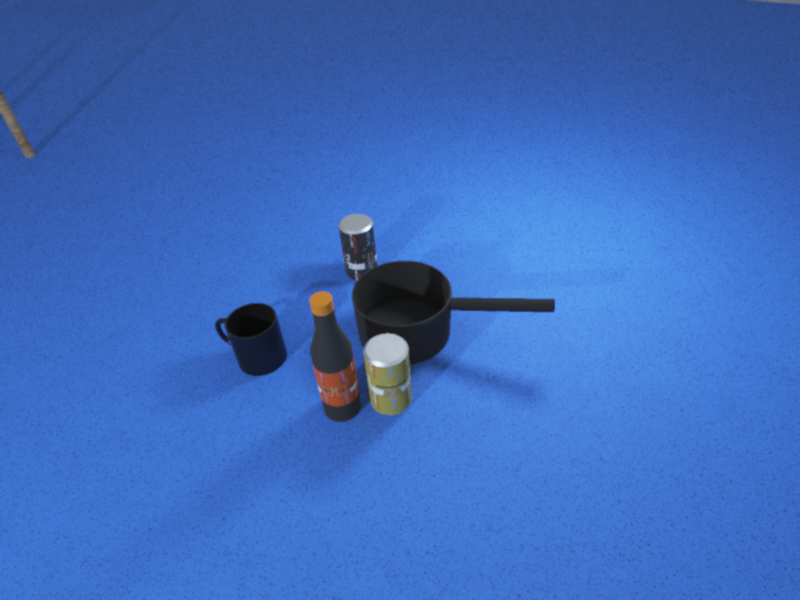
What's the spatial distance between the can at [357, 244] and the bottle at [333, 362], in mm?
Roughly 338 mm.
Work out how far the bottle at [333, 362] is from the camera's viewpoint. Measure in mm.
Roughly 780 mm.
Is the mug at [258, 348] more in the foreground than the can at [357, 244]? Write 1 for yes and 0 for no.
1
